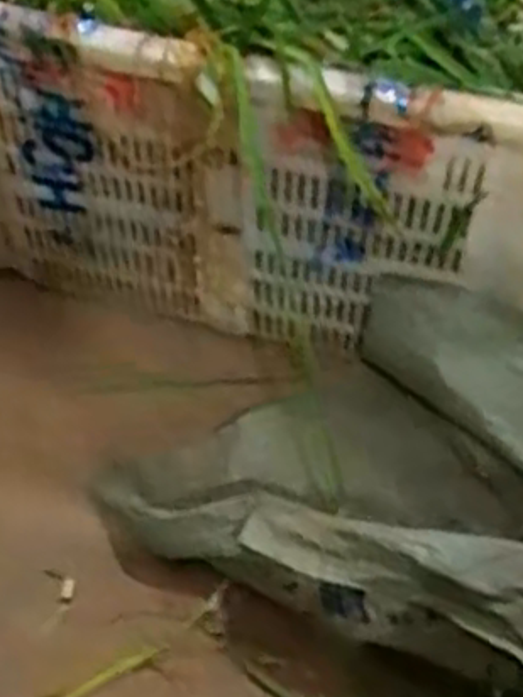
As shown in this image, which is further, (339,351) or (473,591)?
(339,351)

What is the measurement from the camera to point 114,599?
0.90m

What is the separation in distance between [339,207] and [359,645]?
359 millimetres

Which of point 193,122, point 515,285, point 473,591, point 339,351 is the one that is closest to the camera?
point 473,591

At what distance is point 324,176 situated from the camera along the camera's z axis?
34.46 inches

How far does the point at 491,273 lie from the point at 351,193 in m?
0.14

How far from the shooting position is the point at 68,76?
33.91 inches

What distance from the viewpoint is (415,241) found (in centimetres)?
89.9

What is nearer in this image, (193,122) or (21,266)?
(193,122)

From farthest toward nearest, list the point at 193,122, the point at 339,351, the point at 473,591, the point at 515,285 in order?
the point at 339,351 → the point at 515,285 → the point at 193,122 → the point at 473,591

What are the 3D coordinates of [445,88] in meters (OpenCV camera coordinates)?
(0.133, -0.187, 0.775)

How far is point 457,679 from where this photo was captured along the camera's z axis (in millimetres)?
816

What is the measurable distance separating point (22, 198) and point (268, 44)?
333 millimetres

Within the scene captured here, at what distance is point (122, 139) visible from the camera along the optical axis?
88.8cm

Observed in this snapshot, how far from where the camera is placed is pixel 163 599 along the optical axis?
2.941 ft

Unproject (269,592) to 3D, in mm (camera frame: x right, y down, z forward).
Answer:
(7, 200, 864)

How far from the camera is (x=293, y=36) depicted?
2.576 ft

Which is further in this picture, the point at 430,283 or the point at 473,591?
the point at 430,283

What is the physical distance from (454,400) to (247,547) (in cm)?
24.7

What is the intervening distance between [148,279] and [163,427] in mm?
153

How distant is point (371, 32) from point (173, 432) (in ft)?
1.33

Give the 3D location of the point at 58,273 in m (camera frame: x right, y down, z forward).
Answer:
(-0.214, -0.079, 1.110)

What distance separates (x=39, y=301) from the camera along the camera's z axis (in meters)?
1.14
